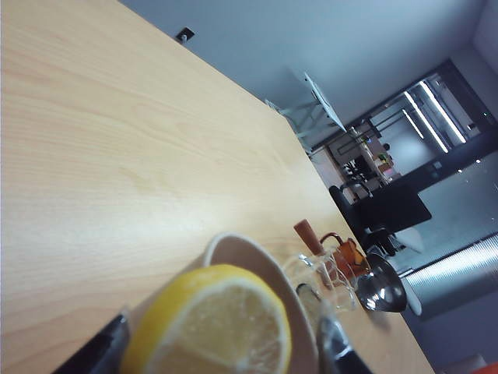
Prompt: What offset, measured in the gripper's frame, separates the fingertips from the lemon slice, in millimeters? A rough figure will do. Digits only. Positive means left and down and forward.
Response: [1, -1, 2]

